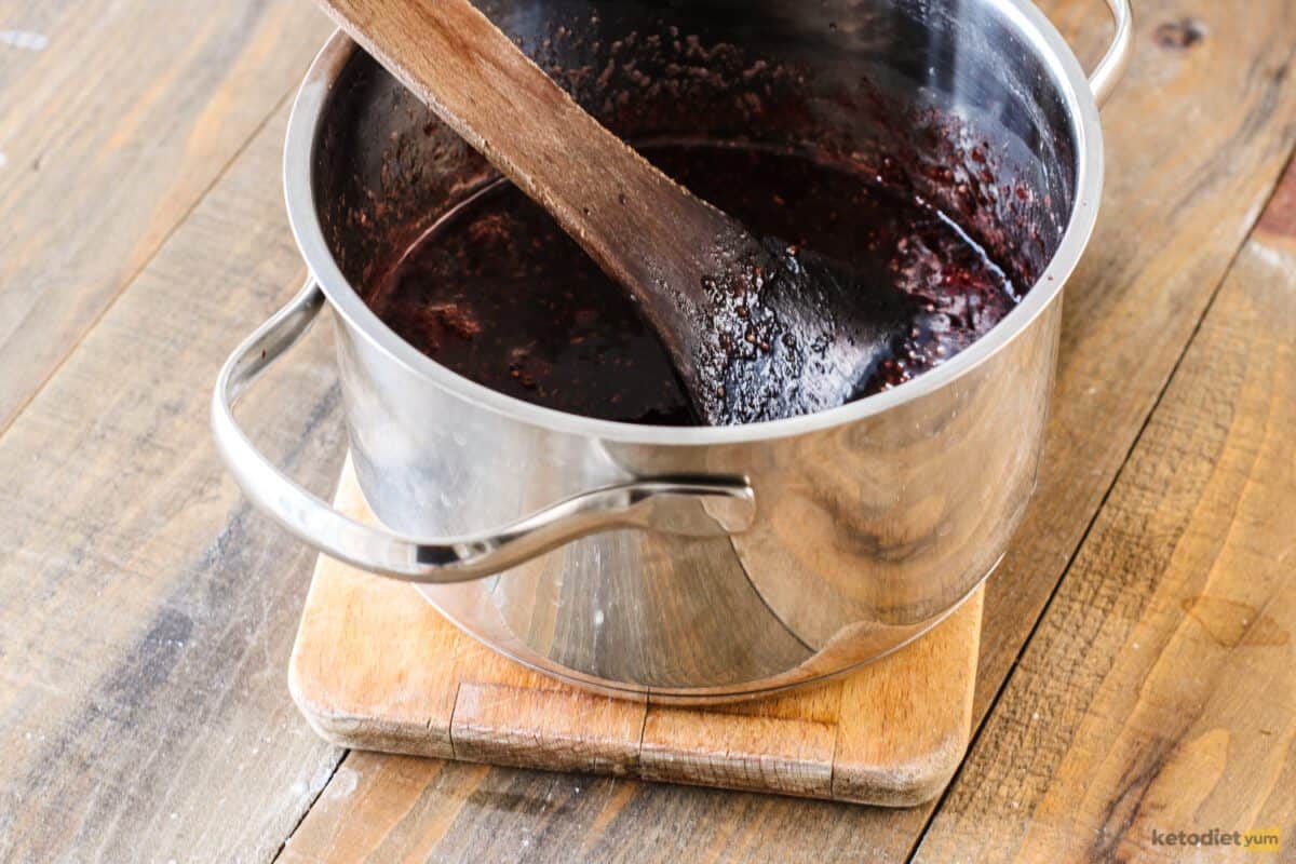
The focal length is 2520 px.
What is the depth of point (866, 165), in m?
0.699
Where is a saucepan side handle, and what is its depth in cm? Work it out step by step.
Location: (468, 550)
Edges: (215, 436), (747, 526)
Apparent size = √((747 - 215)² + (526 - 436)²) = 540 px
Physical size ≈ 11.5 cm
Distance from the camera = focal length · physical size / apparent size = 2520 · 11.5 / 540 = 53.7 cm
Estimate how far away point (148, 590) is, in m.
0.649
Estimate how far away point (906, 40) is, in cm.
66.1
